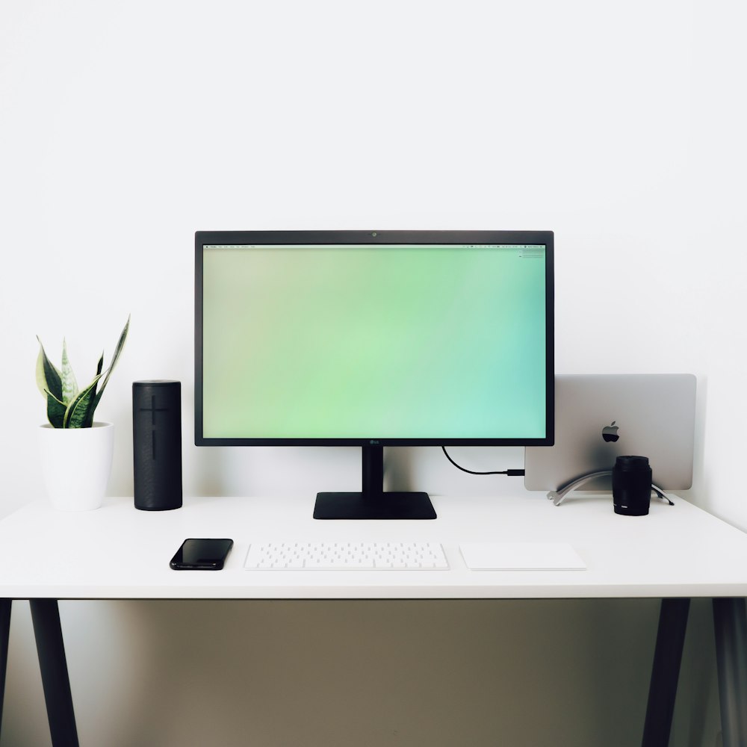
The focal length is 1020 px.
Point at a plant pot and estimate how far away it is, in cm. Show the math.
Location: (76, 465)
Endpoints: (71, 510), (80, 428)
Size in the image = √((80 − 71)² + (510 − 428)²) = 82 px
Real size ≈ 13.7 cm
Distance from the camera = focal length × real size / size in the image = 1020 × 13.7 / 82 = 170.4 cm
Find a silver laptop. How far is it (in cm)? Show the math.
Location: (617, 430)
Endpoints: (526, 451), (695, 411)
Size in the image = √((695 − 526)² + (451 − 411)²) = 174 px
Real size ≈ 30.2 cm
Distance from the camera = focal length × real size / size in the image = 1020 × 30.2 / 174 = 177.0 cm
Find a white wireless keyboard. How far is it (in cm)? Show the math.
Location: (345, 556)
Endpoints: (246, 556), (445, 556)
Size in the image = 445 − 246 = 199 px
Real size ≈ 28.7 cm
Distance from the camera = focal length × real size / size in the image = 1020 × 28.7 / 199 = 147.1 cm
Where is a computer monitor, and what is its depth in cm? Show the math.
Location: (374, 344)
Endpoints: (195, 347), (550, 344)
Size in the image = √((550 − 195)² + (347 − 344)²) = 355 px
Real size ≈ 59.3 cm
Distance from the camera = focal length × real size / size in the image = 1020 × 59.3 / 355 = 170.4 cm
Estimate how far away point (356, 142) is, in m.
1.839
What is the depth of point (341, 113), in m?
1.835
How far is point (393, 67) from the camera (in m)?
1.834
